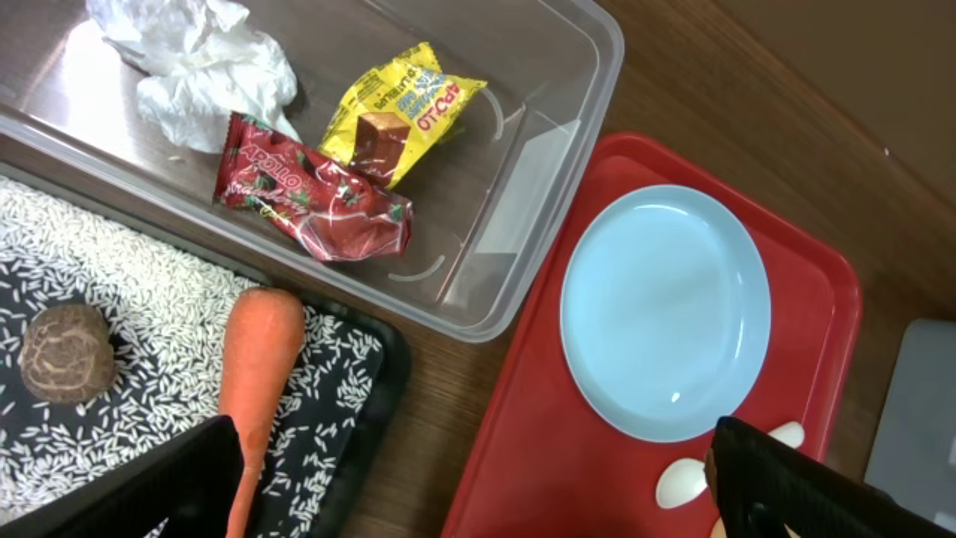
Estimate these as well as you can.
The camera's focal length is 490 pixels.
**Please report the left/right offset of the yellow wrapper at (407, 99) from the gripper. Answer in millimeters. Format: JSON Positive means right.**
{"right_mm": -41}

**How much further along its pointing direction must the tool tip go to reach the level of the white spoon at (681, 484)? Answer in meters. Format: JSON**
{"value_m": 0.18}

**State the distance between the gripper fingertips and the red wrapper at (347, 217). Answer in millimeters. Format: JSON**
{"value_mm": 190}

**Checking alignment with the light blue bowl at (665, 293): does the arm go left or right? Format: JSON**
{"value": "right"}

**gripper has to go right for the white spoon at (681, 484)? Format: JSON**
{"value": true}

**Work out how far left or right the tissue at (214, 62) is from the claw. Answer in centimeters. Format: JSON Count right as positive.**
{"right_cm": -14}

